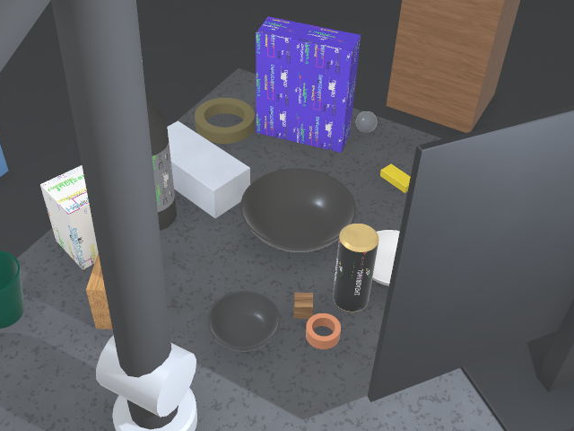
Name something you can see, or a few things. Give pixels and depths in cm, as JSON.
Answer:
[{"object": "box", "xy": [305, 83], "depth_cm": 120.8}, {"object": "ball", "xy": [366, 121], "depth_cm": 130.0}, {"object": "can", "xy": [354, 267], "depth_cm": 95.1}]

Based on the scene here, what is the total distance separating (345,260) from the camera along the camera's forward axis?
3.118ft

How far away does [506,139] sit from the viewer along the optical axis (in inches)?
22.62

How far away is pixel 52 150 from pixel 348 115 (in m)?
1.644

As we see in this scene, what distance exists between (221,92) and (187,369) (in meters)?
0.732

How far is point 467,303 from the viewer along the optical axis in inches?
28.78

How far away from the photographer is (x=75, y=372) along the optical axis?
0.938 meters

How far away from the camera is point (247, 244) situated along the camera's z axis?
111.2 cm

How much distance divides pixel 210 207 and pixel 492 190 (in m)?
0.610

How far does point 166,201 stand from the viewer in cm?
109.9

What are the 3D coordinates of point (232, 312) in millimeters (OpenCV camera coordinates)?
(-77, 136, 1005)

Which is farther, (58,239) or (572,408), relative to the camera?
(58,239)

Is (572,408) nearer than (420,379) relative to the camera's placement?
No

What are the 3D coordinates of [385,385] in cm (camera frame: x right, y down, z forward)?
(10.8, 18.7, 77.8)

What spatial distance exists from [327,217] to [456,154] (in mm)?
593

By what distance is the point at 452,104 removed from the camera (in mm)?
2689

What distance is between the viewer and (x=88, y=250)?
1050 mm

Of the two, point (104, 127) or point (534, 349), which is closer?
point (104, 127)
